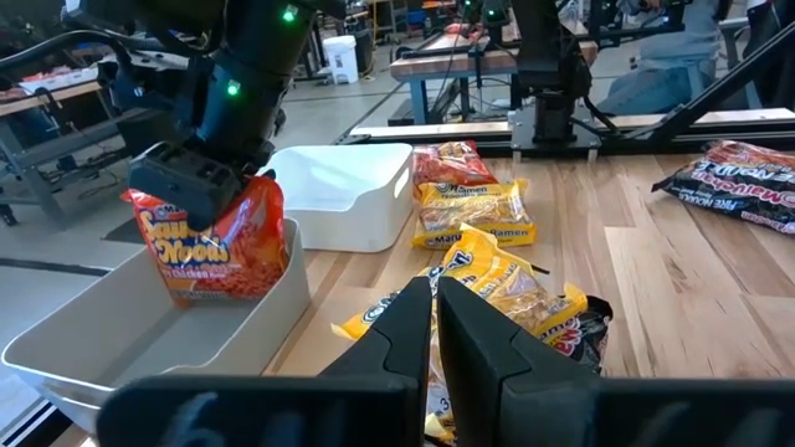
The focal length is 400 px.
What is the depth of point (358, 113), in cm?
408.3
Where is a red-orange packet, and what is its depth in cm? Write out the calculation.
Pixel: (221, 265)
Opposite edges: (150, 249), (282, 235)
Apparent size = sqrt((282 - 150)^2 + (249 - 235)^2) = 133 px
Physical size ≈ 12.0 cm
Depth = focal length * physical size / apparent size = 400 * 12.0 / 133 = 36.1 cm
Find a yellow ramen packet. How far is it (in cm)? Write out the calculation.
Pixel: (485, 206)
Opposite edges: (419, 215), (526, 212)
Apparent size = sqrt((526 - 419)^2 + (215 - 212)^2) = 107 px
Physical size ≈ 11.4 cm
Depth = focal length * physical size / apparent size = 400 * 11.4 / 107 = 42.6 cm
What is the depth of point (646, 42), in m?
1.597
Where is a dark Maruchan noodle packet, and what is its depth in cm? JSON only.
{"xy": [735, 181], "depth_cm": 41.9}
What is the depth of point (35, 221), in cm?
294.0
